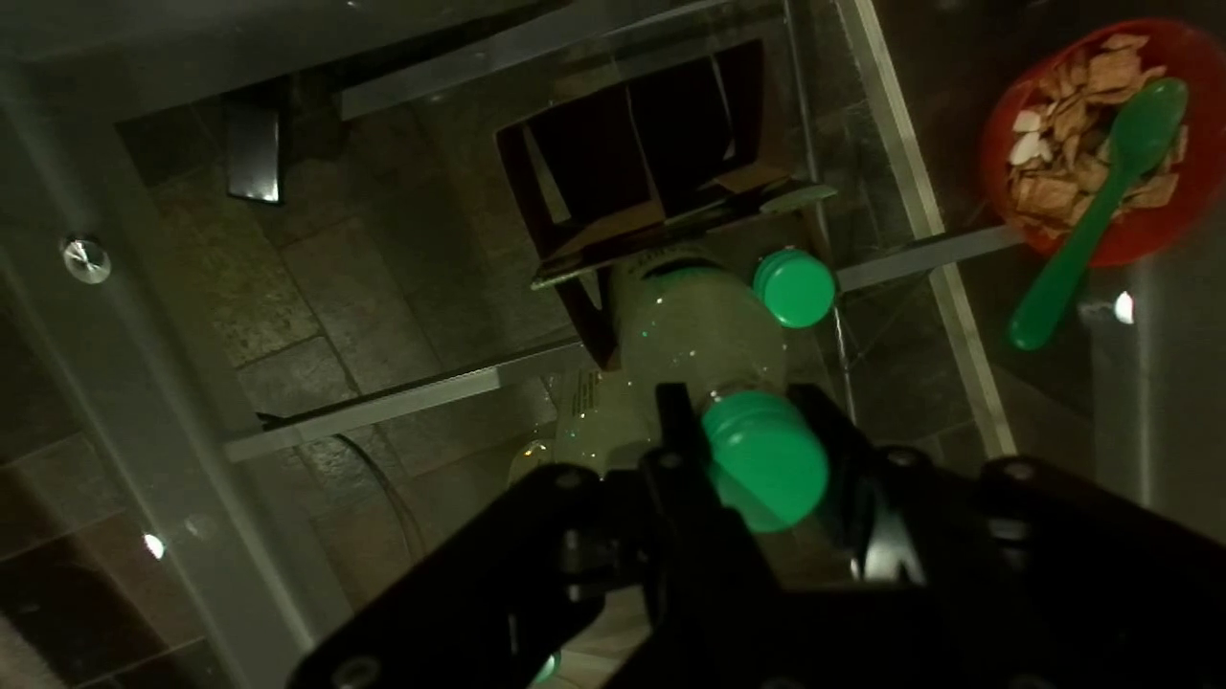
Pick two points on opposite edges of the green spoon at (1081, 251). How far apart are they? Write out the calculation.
Actual size: about 15.6 cm
Endpoints: (1029, 351), (1172, 78)
Size in the image = sqrt((1172 - 1029)^2 + (351 - 78)^2) = 308 px
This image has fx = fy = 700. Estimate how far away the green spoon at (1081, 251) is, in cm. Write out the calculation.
Distance from the camera = focal length * actual size / size in the image = 700 * 15.6 / 308 = 35.5 cm
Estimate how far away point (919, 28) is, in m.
0.393
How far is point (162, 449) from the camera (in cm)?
44.6
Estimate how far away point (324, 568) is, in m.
0.488
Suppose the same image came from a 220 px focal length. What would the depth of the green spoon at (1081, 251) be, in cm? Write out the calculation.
Distance from the camera = focal length * actual size / size in the image = 220 * 15.6 / 308 = 11.1 cm
